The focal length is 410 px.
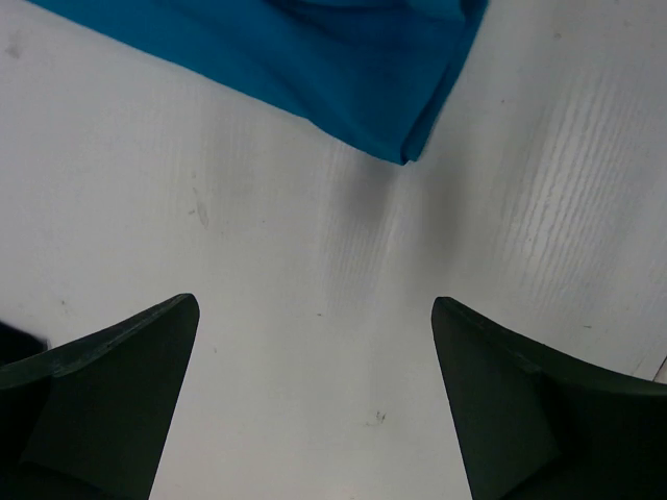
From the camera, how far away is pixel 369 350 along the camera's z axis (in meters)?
0.269

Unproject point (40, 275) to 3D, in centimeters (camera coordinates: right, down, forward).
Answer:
(-24.3, 1.6, 33.8)

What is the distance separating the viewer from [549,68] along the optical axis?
0.631 feet

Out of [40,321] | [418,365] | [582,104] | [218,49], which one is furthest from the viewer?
[40,321]

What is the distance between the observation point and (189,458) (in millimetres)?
356

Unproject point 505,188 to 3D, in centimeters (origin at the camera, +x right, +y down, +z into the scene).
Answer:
(9.3, -3.6, 21.4)

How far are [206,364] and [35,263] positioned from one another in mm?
170

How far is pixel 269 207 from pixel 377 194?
0.229 feet

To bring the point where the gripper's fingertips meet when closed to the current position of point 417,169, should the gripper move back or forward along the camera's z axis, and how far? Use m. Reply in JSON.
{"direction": "forward", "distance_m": 0.075}

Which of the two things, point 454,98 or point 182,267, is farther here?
point 182,267

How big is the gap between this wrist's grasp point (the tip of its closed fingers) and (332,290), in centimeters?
11.4

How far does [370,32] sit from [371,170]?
2.74 inches

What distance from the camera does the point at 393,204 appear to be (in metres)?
0.234

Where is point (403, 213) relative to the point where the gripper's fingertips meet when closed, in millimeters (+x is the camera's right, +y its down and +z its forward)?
(48, -42, 85)

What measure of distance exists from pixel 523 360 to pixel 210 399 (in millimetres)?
293

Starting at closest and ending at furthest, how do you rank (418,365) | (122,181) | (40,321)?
(418,365), (122,181), (40,321)

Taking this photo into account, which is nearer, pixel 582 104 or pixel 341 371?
pixel 582 104

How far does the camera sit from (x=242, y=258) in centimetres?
27.5

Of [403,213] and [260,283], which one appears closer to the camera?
[403,213]

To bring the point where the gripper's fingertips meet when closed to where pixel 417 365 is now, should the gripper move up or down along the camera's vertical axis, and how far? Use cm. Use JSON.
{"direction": "down", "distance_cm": 5.3}

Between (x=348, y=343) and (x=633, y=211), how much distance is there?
0.575 feet

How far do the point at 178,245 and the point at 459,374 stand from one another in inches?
8.86

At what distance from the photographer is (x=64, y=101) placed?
27.8cm

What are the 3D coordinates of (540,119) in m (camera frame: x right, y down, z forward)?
(0.105, -0.068, 0.200)

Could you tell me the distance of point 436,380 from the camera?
10.32 inches

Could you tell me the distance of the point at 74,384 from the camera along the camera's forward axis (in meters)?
0.079

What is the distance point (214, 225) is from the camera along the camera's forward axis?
0.273 m
